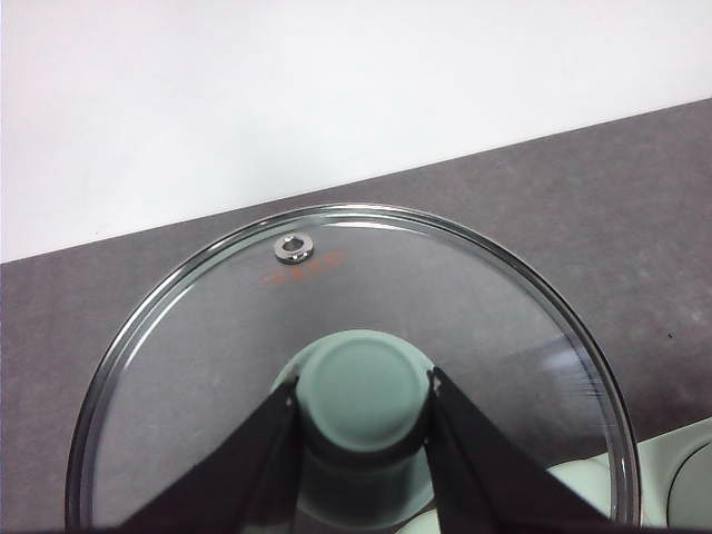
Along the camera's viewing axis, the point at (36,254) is 0.551 meters out.
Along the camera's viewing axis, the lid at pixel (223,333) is 0.167 meters out.
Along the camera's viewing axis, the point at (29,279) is 0.535 meters out.
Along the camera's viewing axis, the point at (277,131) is 0.524 meters out.
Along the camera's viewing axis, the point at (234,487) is 0.076 meters out.
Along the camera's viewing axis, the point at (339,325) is 0.177 meters out.
